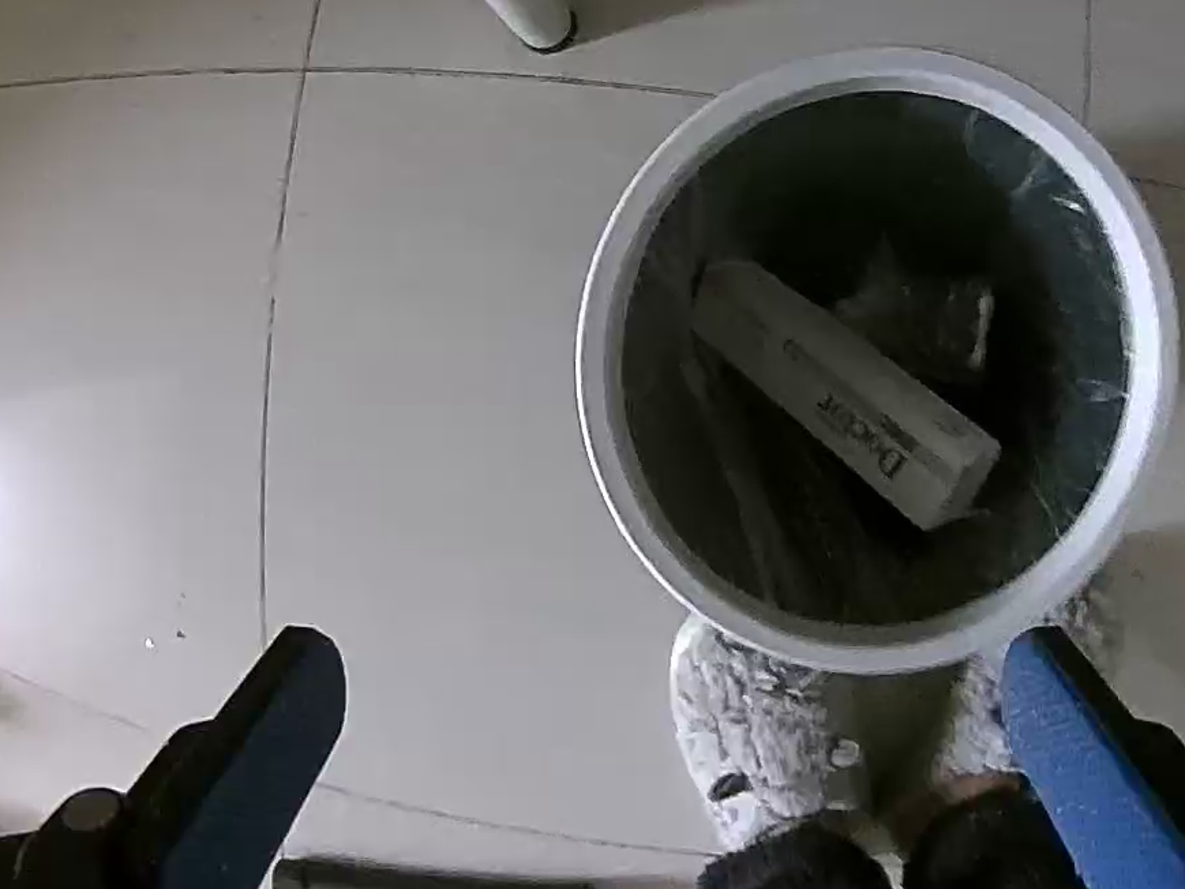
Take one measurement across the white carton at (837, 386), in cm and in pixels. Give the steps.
Actual span ≈ 5.6 cm
Opposite edges: (805, 429), (870, 345)
Span in pixels = √((870 - 805)² + (429 - 345)²) = 106 px
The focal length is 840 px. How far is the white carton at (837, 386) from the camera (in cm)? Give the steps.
Distance = focal length · actual span / span in pixels = 840 · 5.6 / 106 = 44.4 cm
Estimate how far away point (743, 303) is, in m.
0.478
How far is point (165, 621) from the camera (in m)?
0.623
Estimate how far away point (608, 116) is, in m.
0.568
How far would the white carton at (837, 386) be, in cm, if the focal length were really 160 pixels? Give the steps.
Distance = focal length · actual span / span in pixels = 160 · 5.6 / 106 = 8.5 cm
